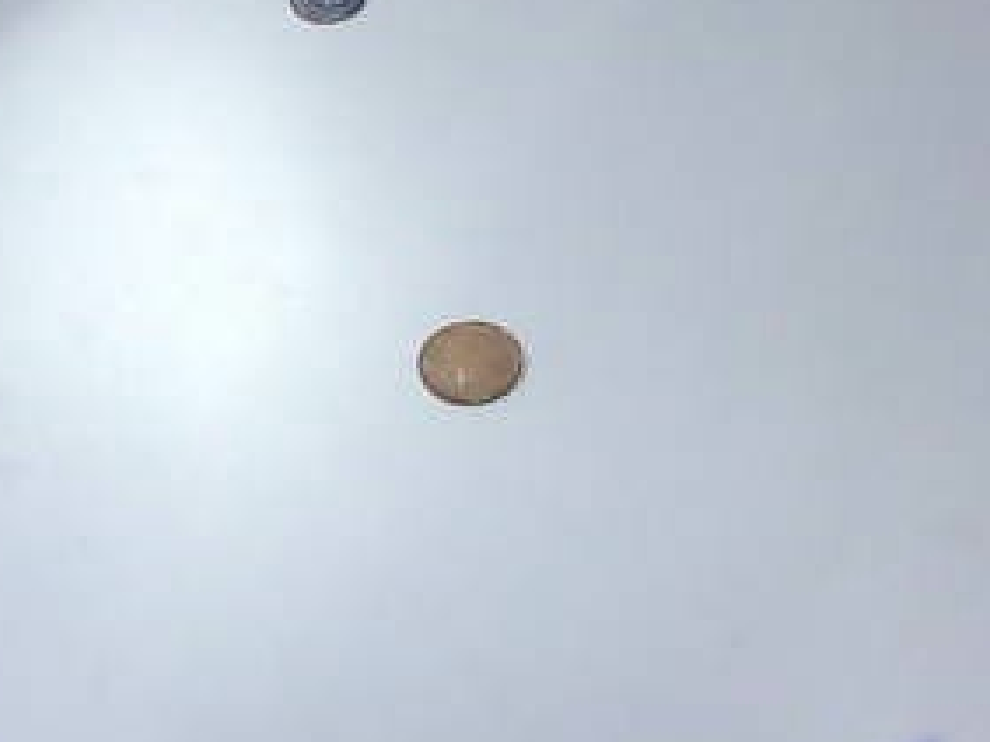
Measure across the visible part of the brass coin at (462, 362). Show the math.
Actual size ~ 2.0 cm
Edges: (418, 362), (522, 362)
Size in pixels = 522 - 418 = 104 px
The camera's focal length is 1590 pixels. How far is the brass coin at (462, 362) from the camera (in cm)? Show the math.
Distance from the camera = focal length * actual size / size in pixels = 1590 * 2.0 / 104 = 30.6 cm
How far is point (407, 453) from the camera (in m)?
0.29
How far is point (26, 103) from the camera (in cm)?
37.6
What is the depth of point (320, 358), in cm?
31.1
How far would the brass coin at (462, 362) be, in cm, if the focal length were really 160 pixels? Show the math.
Distance from the camera = focal length * actual size / size in pixels = 160 * 2.0 / 104 = 3.1 cm
